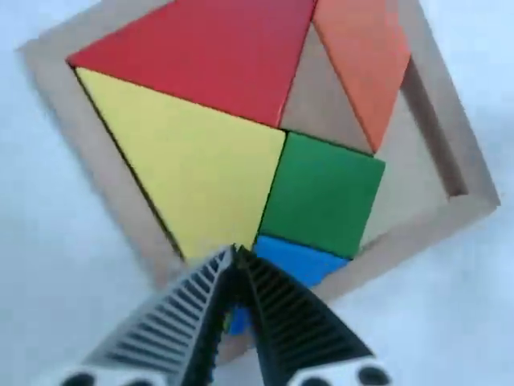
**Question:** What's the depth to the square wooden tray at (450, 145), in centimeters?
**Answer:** Roughly 12.0 centimeters

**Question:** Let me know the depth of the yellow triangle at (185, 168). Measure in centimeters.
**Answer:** Roughly 11.2 centimeters

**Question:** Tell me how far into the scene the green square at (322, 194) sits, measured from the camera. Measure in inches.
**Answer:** Roughly 4.6 inches

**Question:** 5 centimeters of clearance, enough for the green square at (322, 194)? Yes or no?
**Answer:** Yes

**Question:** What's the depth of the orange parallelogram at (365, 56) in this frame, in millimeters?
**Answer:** Roughly 114 millimeters

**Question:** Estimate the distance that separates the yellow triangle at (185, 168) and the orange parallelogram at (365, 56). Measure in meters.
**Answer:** Roughly 0.066 meters

